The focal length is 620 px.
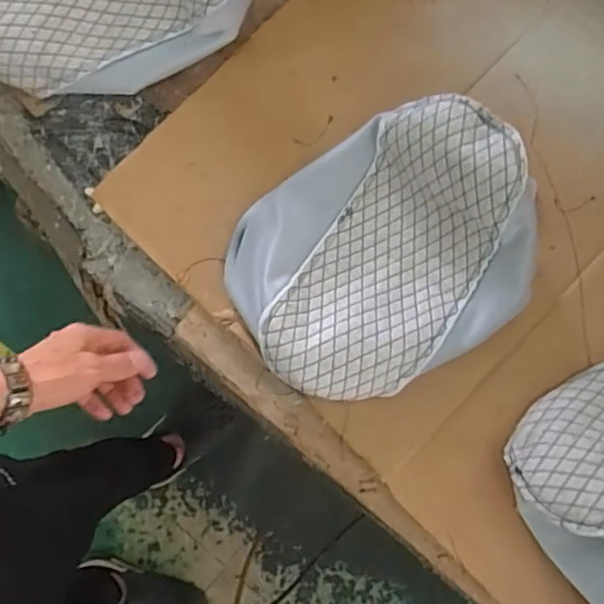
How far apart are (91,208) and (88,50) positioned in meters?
0.158

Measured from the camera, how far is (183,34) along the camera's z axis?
0.624 metres

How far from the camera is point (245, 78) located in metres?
0.644

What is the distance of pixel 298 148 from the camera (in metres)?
0.630

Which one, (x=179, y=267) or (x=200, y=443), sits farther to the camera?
(x=200, y=443)

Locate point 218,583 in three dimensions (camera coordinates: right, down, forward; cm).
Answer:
(-17.0, 57.0, 125.5)

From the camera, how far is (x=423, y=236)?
1.993ft

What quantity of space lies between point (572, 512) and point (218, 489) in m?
0.913

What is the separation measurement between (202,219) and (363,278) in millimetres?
174

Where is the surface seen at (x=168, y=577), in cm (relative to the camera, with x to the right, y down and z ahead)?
(-27.1, 55.8, 125.5)

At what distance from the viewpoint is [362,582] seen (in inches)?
50.08

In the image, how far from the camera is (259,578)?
126.4 centimetres

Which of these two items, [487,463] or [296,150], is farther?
[296,150]

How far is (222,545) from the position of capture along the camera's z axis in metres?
1.271

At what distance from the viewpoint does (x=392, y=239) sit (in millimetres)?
611

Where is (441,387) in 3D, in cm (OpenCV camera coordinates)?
(13.1, 8.0, 58.1)

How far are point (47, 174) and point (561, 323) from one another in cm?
55.3

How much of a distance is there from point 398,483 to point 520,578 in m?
0.137

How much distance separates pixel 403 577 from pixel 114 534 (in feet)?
1.973

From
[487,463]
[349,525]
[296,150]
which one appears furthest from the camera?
[349,525]

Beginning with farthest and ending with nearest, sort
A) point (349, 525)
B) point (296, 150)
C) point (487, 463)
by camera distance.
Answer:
1. point (349, 525)
2. point (296, 150)
3. point (487, 463)

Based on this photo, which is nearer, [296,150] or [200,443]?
[296,150]

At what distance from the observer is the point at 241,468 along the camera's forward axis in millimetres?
1288
